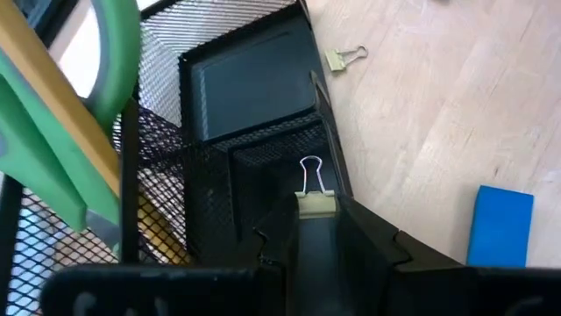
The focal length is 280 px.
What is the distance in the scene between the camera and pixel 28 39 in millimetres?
65

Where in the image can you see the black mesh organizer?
[237,105]

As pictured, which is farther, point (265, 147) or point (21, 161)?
point (265, 147)

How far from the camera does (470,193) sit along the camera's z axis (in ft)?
0.45

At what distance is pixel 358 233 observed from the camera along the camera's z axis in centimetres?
7.7

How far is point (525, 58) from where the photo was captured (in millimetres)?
143

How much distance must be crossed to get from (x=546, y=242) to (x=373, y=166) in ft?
0.26

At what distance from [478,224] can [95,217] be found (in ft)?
0.52

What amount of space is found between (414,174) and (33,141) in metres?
0.16

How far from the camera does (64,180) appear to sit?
0.09 meters

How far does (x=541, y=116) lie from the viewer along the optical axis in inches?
5.26

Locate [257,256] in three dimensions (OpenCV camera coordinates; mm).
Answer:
(-6, 21, 62)

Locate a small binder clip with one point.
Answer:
(315, 188)

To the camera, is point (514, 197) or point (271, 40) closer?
point (514, 197)

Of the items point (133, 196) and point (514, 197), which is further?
point (514, 197)

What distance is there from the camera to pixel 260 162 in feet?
0.56

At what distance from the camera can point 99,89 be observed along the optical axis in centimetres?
7.5

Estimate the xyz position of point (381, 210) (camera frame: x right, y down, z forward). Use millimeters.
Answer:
(51, 26, 148)

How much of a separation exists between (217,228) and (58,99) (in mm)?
112
